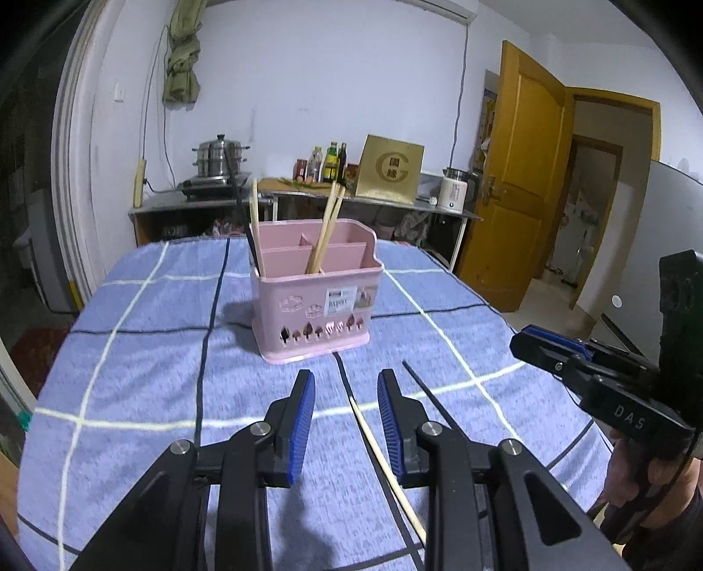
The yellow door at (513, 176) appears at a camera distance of 51.2 in.
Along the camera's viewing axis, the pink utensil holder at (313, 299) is 11.3 in out.
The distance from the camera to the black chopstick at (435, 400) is 11.2 in.
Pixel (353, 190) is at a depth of 50.9 in.
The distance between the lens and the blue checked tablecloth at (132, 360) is 9.9 in.
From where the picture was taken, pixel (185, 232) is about 46.4 in away.
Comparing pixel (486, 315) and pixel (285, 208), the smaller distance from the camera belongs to pixel (486, 315).
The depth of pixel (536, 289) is 100.1 in.
